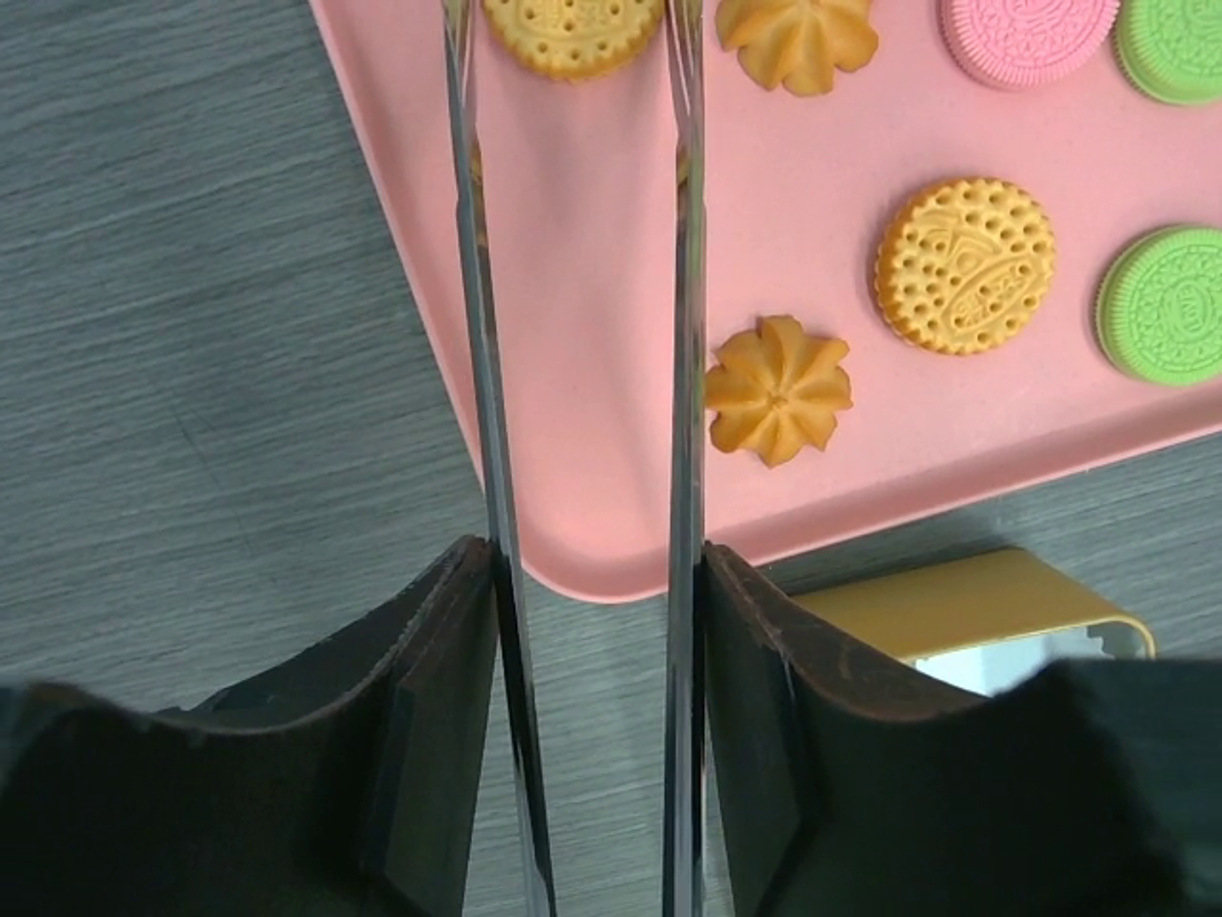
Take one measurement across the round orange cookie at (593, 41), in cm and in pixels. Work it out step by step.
Physical size ≈ 3.8 cm
Endpoints: (499, 41), (648, 41)
Apparent size = 648 - 499 = 149 px
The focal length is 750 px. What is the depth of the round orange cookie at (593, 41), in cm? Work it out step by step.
Depth = focal length · physical size / apparent size = 750 · 3.8 / 149 = 19.1 cm
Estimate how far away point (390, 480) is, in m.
0.228
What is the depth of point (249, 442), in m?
0.225
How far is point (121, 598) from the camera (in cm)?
23.6
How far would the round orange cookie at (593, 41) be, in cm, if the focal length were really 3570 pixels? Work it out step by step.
Depth = focal length · physical size / apparent size = 3570 · 3.8 / 149 = 91.0 cm
